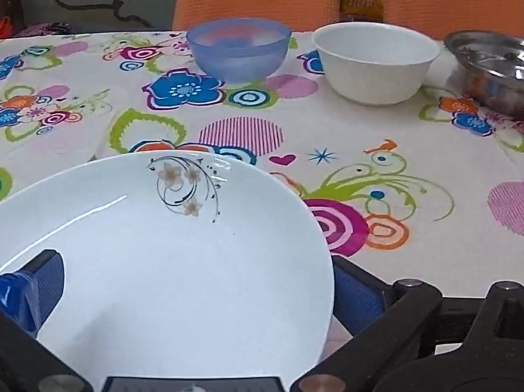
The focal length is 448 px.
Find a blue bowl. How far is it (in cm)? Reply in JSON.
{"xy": [239, 49], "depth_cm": 37.7}
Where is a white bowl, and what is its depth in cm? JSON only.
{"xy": [375, 70], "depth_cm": 32.0}
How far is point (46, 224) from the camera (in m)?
0.182
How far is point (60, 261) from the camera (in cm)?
13.3
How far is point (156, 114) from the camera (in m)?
0.376
